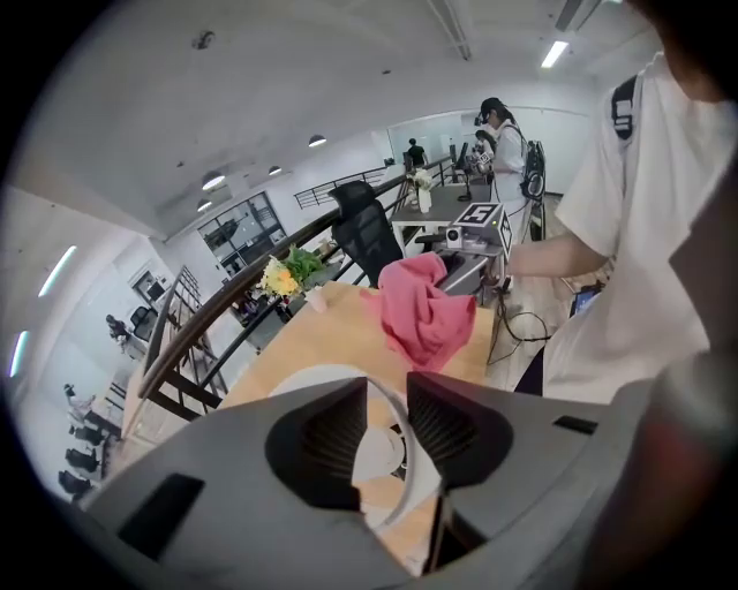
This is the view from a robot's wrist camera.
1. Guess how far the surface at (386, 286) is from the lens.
Estimated at 18.8 cm.
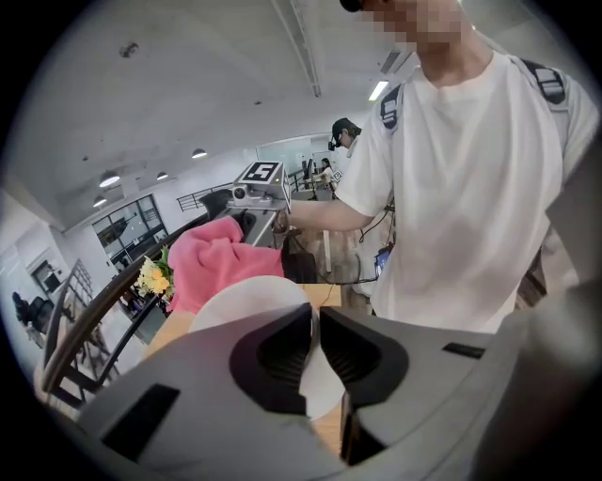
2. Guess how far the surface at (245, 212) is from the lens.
Estimated at 19.3 cm.
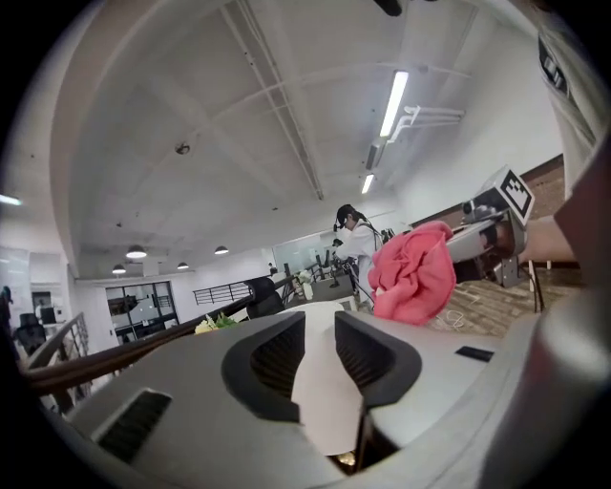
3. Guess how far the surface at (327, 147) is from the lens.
Estimated at 281.3 cm.
